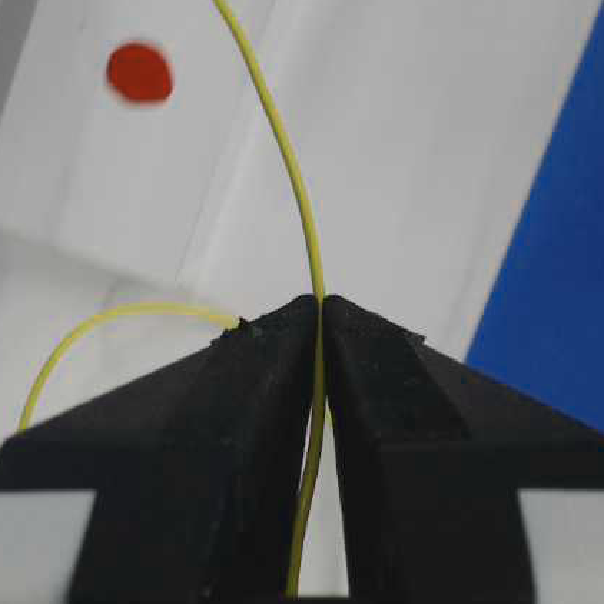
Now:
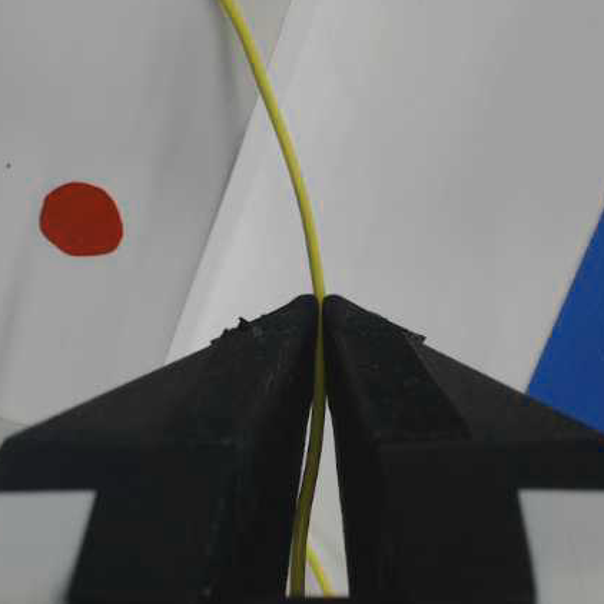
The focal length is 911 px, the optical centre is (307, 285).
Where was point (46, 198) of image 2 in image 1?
[111, 55]
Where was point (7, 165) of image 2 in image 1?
[81, 26]
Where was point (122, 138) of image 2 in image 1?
[175, 5]
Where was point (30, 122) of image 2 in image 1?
out of view
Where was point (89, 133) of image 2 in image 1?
[148, 1]
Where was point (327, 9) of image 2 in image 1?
out of view
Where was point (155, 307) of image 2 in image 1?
[199, 151]
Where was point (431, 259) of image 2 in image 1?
[427, 129]
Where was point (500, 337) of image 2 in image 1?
[485, 199]
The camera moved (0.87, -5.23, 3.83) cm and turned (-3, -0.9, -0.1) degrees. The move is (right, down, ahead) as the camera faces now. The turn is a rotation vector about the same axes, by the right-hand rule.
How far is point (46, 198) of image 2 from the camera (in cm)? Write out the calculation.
Match in image 1: (111, 55)
Lens distortion: small
Without the rotation = (111, 55) rotated by (3, 0.9, 0.1) degrees = (124, 4)
Parallax in y = 4 - 198 = -194 px
Pixels from centre = 4 - 285 = -281 px
Depth = (focal length * move down - pixels from centre * move ahead) / parallax = (911 * (-5.23) - (-281) * 3.83) / (-194) = (-4764.53 - (-1076.23)) / (-194) = -3688.3 / (-194) = 19.0 cm
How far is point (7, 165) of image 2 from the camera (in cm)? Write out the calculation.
Match in image 1: (81, 26)
Lens distortion: small
Without the rotation = (81, 26) rotated by (3, 0.9, 0.1) degrees = (93, -26)
Parallax in y = -26 - 165 = -191 px
Pixels from centre = -26 - 285 = -311 px
Depth = (focal length * move down - pixels from centre * move ahead) / parallax = (911 * (-5.23) - (-311) * 3.83) / (-191) = (-4764.53 - (-1191.13)) / (-191) = -3573.4 / (-191) = 18.7 cm
